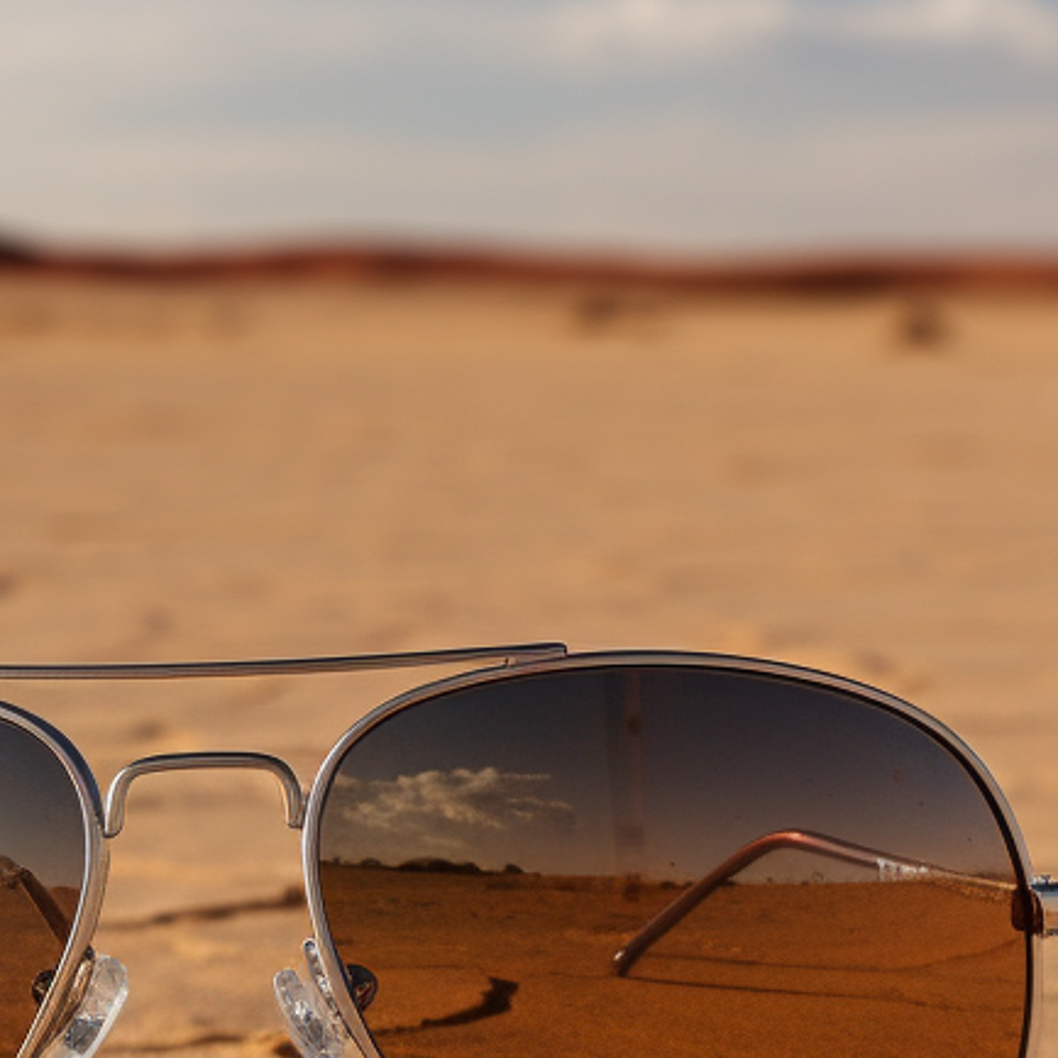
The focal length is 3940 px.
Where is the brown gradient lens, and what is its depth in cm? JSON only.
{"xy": [685, 963], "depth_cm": 33.5}
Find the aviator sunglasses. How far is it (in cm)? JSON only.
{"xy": [475, 956], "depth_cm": 33.4}
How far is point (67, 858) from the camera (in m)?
0.327
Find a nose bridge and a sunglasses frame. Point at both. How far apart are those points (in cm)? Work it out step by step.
Nose bridge: at (201, 761), depth: about 32.5 cm
Sunglasses frame: at (301, 807), depth: about 33.3 cm
Offset in the image plane: about 0.9 cm
Depth offset = 33.3 - 32.5 = 0.8 cm
Total distance = sqrt(offset in the image plane^2 + depth offset^2) = sqrt(0.9^2 + 0.8^2) = 1.2 cm
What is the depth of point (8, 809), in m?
0.329
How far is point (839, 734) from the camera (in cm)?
33.5
